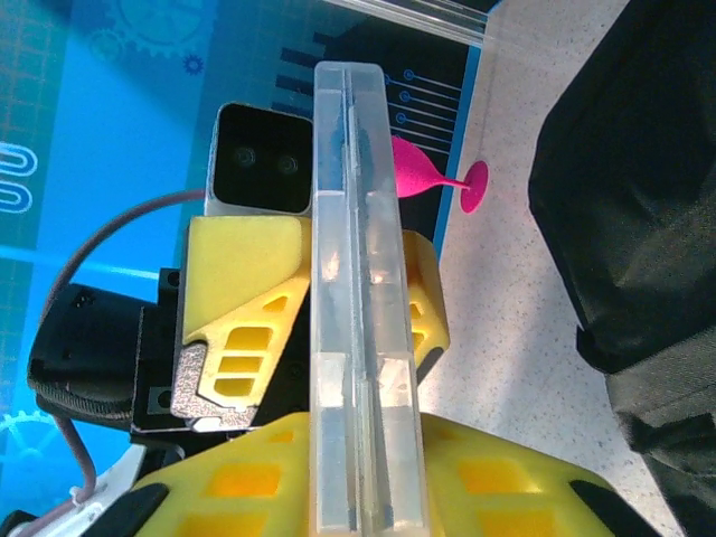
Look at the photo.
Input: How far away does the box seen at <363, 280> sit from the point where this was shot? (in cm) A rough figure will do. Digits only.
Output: 8
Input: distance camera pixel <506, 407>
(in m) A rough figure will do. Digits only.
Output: 0.45
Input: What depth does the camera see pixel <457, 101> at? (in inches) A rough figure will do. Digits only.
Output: 30
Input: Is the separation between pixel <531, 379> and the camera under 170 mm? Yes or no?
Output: No
